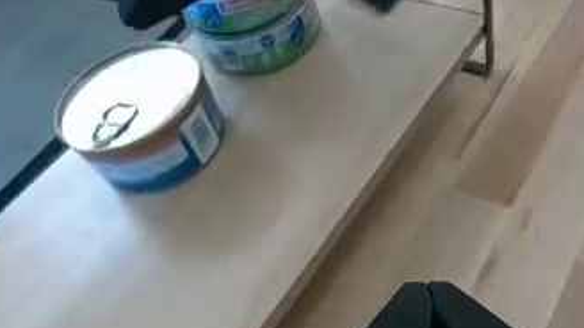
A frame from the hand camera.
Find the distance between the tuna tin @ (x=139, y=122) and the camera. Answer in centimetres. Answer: roughly 30.7 centimetres
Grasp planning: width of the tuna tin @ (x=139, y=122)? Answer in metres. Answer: roughly 0.076 metres
